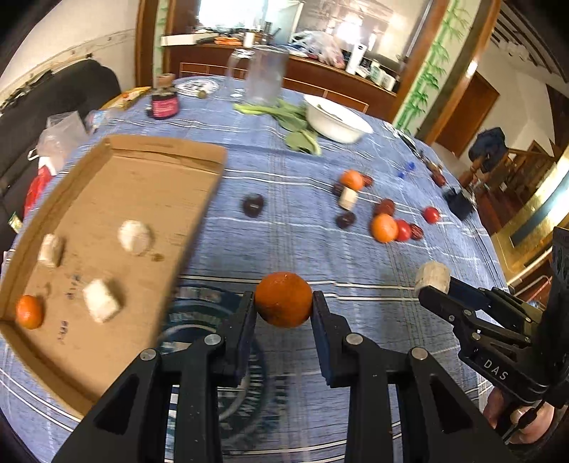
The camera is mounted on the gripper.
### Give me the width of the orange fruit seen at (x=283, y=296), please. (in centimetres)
Something like 3.0 cm.

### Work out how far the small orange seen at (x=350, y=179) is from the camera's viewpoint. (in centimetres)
I'd say 29.2 cm.

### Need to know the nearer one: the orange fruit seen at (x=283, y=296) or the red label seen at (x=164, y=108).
It's the orange fruit.

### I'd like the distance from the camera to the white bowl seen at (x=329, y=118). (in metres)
Depth: 0.339 m.

